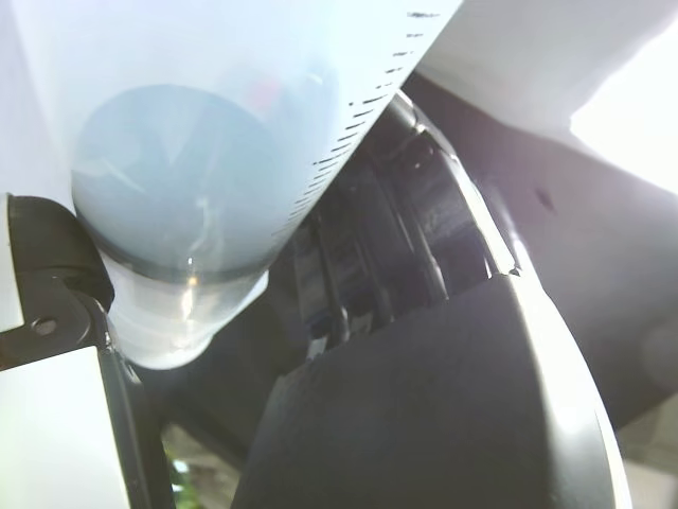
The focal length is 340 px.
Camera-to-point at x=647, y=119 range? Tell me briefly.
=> 42.6 centimeters, roughly.
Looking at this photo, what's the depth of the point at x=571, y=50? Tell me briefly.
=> Roughly 38.8 centimeters from the viewpoint.
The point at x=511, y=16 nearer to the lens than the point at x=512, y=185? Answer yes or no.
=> Yes
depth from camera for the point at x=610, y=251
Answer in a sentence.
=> It's roughly 65.4 centimeters from the lens.
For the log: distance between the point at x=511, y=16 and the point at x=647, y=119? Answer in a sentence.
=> The distance is about 22.0 centimeters.
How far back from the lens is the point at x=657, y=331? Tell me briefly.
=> 77.1 centimeters from the camera.
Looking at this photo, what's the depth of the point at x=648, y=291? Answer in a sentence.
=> I'd say 70.7 centimeters.
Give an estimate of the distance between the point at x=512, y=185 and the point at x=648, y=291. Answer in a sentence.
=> I get 41.1 centimeters.
